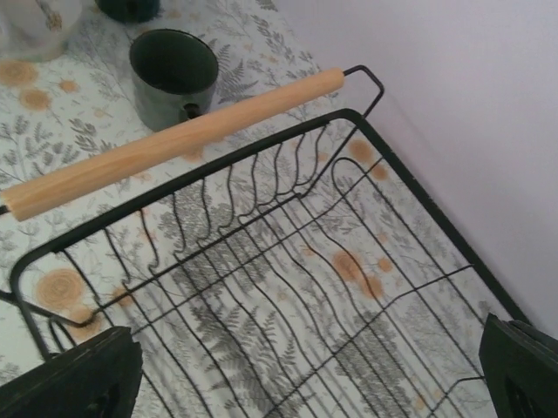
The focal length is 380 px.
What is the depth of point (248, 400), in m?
0.37
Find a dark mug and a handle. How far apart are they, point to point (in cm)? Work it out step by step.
Dark mug: pixel (172, 58), depth: about 43.7 cm
Handle: pixel (30, 198), depth: about 19.2 cm
Gap across the image: about 17.4 cm
Depth gap = 43.7 - 19.2 = 24.5 cm
Distance = sqrt(gap across the image^2 + depth gap^2) = sqrt(17.4^2 + 24.5^2) = 30.1 cm
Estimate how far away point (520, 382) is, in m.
0.08
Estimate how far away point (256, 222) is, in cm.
45.0
